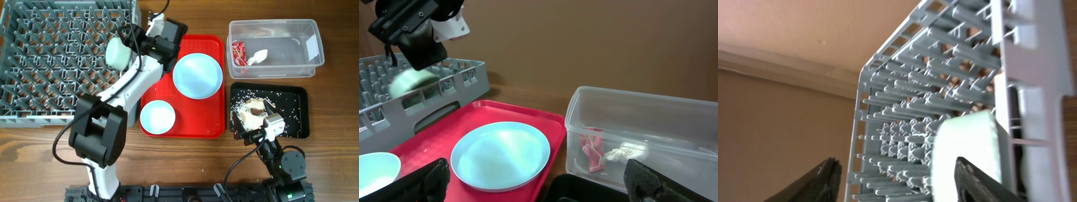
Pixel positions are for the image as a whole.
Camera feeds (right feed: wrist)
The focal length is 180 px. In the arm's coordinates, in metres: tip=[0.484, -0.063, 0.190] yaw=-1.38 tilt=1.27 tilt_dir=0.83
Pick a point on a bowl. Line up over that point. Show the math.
Bowl: at (964, 151)
Going straight down, the gripper lands at: (1002, 171)
Gap right in the image ≈ -0.017 m
Gap up in the image ≈ 0.014 m
Image right, in the arm's axes = (cos(yaw), sin(yaw)) = (cos(-1.38), sin(-1.38)) = (0.190, -0.982)
Image up, in the arm's axes = (-sin(yaw), cos(yaw)) = (0.982, 0.190)
Move = gap right * image right + gap up * image up = -0.017 * (0.190, -0.982) + 0.014 * (0.982, 0.190) = (0.011, 0.019) m
Target = tip + move = (0.484, -0.063) + (0.011, 0.019) = (0.495, -0.044) m
Length of the move = sqrt(0.011^2 + 0.019^2) = 0.022 m
Lined up before the move (within 0.02 m)? 0.022 >= 0.02, so no
